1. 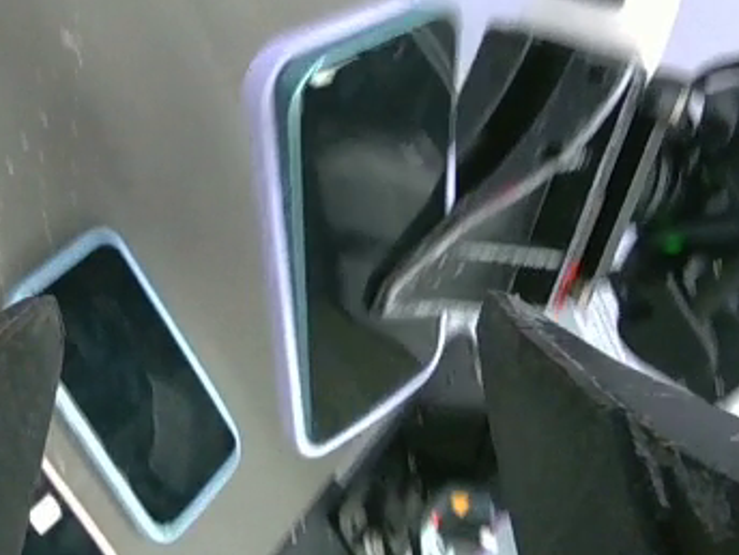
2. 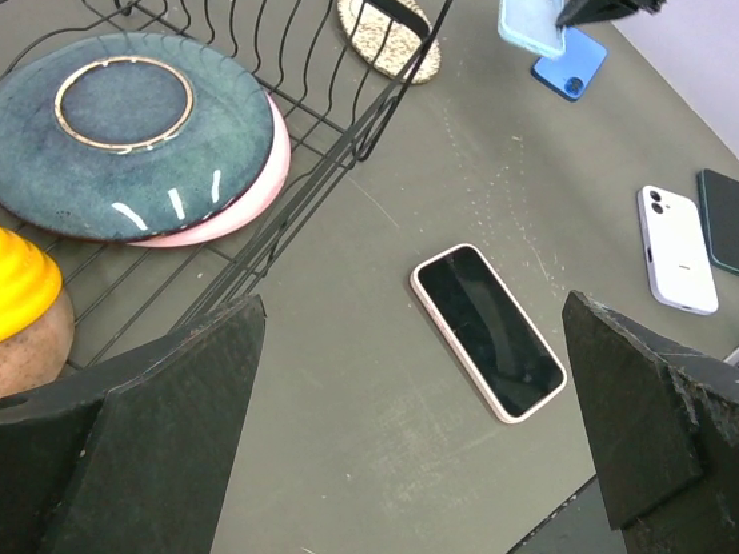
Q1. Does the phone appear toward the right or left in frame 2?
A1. right

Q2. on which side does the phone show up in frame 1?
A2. left

